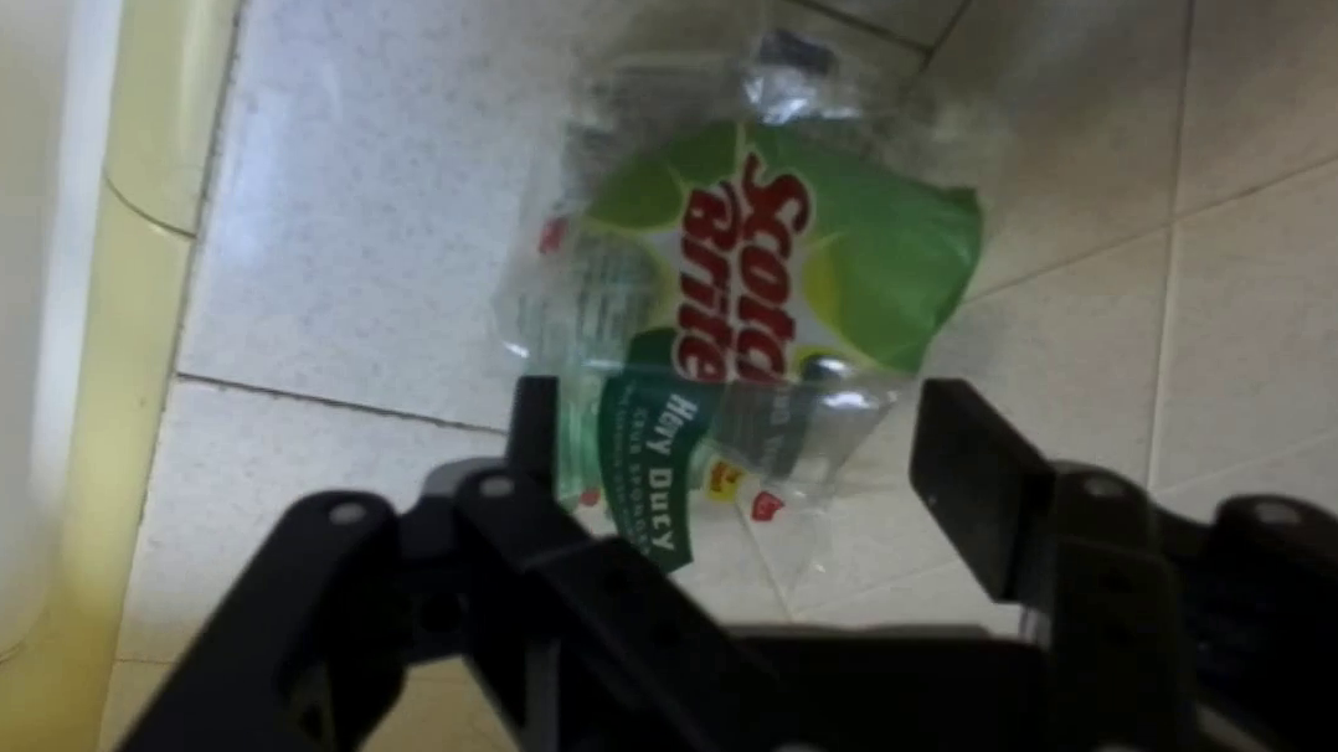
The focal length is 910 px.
Query: Looking at the package at (740,267), how wide is it?
[A] 125 mm
[B] 41 mm
[C] 24 mm
[D] 72 mm
Result: [D]
